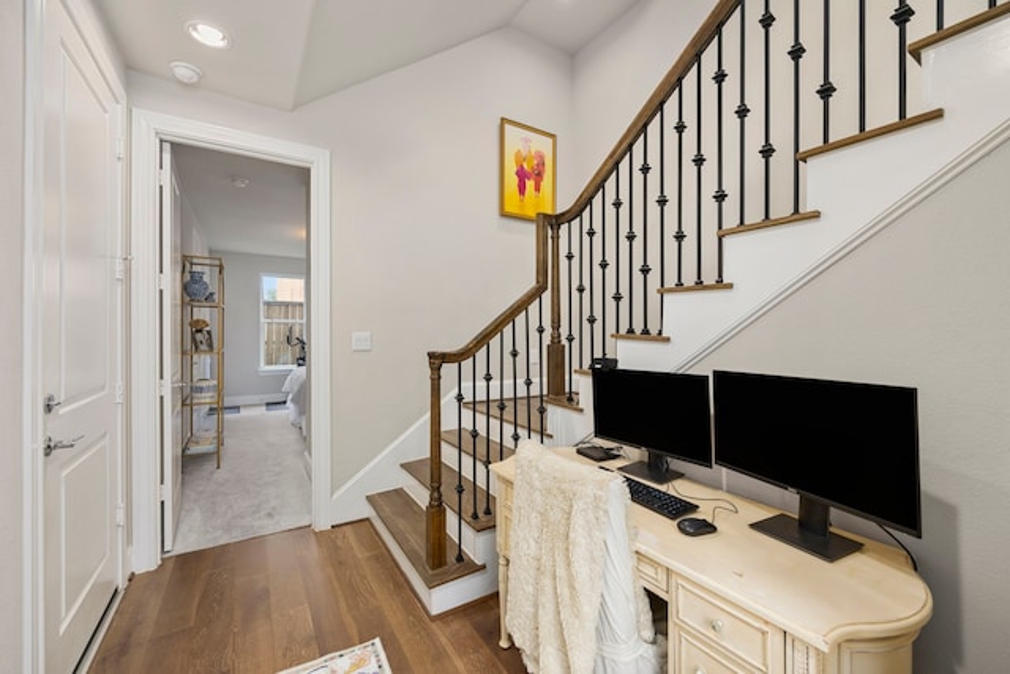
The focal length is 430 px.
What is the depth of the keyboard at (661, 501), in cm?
145.9
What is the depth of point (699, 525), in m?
1.270
